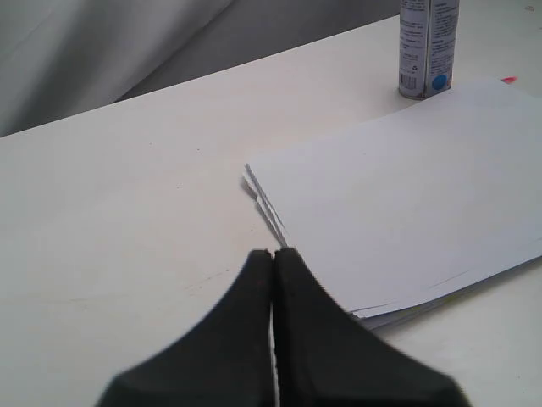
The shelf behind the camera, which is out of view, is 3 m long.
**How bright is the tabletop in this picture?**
The tabletop is evenly and fairly brightly lit, with only soft shadows.

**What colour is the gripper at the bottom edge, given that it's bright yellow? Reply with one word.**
Black

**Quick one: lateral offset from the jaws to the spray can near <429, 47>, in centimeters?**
17.5 centimetres right.

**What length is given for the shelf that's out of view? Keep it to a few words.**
3 m

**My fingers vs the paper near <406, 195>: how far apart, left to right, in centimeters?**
11.8 centimetres right.

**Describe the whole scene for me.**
A pale tabletop fills most of the view, with flat white sheets lying on the right side. A cylindrical can with small print and a blue dot stands behind them, cut off by the top of the photo. A dark gripper pokes in from the bottom, and a grey surface is visible at the upper left.

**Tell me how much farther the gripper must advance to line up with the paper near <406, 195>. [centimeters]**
23.7 centimetres.

